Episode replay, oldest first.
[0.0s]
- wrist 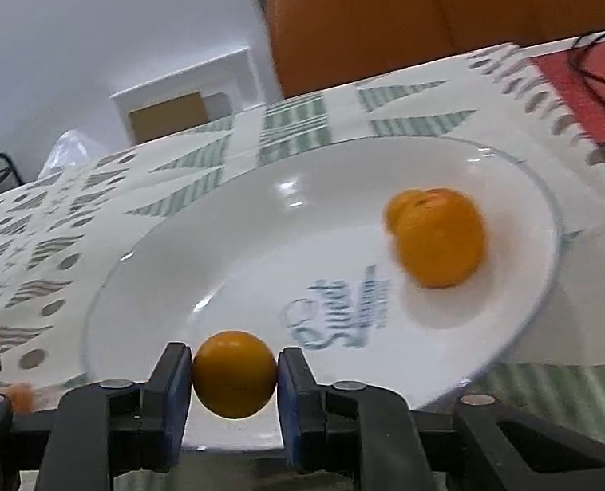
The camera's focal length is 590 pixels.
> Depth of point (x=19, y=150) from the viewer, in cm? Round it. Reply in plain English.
186 centimeters or so.
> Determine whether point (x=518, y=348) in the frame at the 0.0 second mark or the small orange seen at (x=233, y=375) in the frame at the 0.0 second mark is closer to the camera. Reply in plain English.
The small orange seen at (x=233, y=375) in the frame at the 0.0 second mark is nearer.
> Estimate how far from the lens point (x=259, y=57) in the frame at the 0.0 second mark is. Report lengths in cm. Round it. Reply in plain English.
Roughly 169 centimeters from the viewpoint.
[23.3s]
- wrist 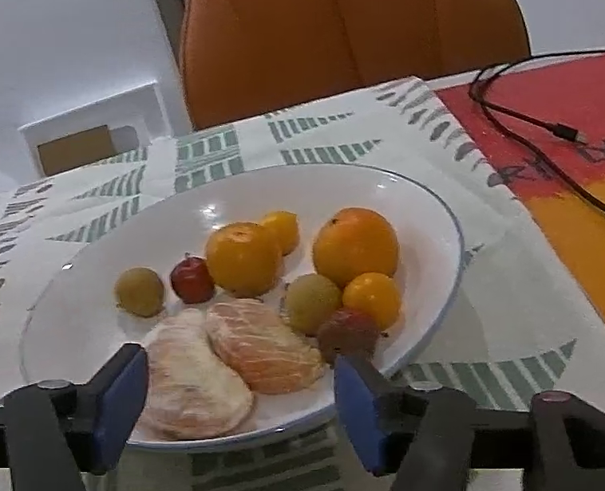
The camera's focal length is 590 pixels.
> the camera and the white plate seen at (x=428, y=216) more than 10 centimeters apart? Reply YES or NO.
YES
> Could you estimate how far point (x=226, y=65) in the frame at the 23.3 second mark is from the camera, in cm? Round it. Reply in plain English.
Close to 72 centimeters.
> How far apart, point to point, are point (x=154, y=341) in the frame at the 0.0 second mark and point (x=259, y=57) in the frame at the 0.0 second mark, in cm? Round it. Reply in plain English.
Close to 154 centimeters.
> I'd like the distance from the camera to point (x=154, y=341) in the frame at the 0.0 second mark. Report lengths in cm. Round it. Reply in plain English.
Somewhere near 26 centimeters.
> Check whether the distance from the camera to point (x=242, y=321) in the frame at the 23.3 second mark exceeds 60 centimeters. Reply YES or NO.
NO
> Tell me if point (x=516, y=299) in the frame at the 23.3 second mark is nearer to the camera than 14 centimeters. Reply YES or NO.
NO
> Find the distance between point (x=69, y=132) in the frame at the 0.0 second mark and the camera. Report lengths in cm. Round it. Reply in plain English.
Its depth is about 170 centimeters.
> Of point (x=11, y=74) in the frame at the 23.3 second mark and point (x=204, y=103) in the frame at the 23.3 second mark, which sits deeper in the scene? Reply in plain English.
Probably point (x=11, y=74) in the frame at the 23.3 second mark.
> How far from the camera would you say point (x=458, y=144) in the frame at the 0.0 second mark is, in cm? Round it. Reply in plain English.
The camera is 28 centimeters from point (x=458, y=144) in the frame at the 0.0 second mark.
